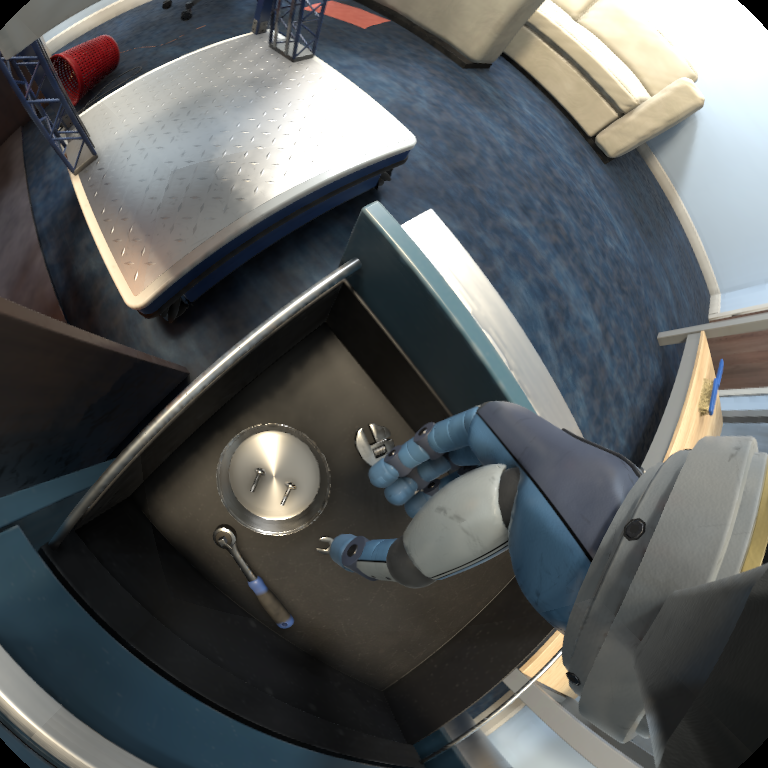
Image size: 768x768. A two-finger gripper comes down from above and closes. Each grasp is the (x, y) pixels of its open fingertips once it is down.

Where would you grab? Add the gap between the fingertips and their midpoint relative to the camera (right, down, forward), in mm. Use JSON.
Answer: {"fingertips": [[233, 567], [255, 556]], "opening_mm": 43, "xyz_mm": [-206, 263, 380]}

